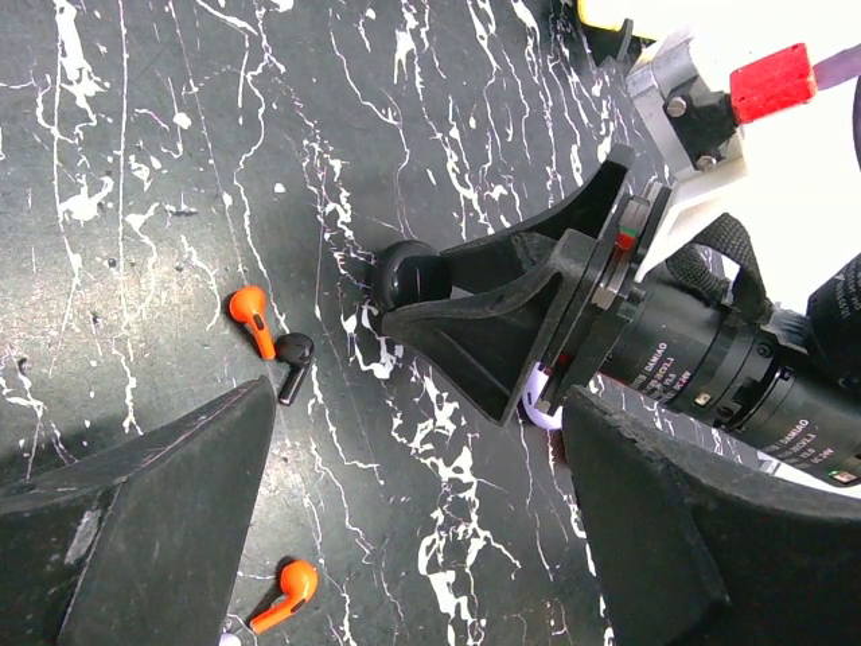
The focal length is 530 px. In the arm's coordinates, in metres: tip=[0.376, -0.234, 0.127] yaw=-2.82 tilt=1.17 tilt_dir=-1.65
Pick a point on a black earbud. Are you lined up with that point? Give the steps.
Black earbud: pixel (293, 349)
Where the gripper would land if lowered straight down: (244, 394)
Offset right in the image ≈ 0.017 m
Offset up in the image ≈ 0.021 m
Image right, in the arm's axes = (cos(yaw), sin(yaw)) = (cos(-2.82), sin(-2.82)) = (-0.949, -0.316)
Image up, in the arm's axes = (-sin(yaw), cos(yaw)) = (0.316, -0.949)
Move = offset right * image right + offset up * image up = 0.017 * (-0.949, -0.316) + 0.021 * (0.316, -0.949) = (-0.009, -0.025) m
Target = tip + move = (0.376, -0.234) + (-0.009, -0.025) = (0.367, -0.259) m
Distance to move = sqrt((-0.009)^2 + (-0.025)^2) = 0.027 m
Lined up (within 0.02 m)? 0.027 >= 0.02, so no
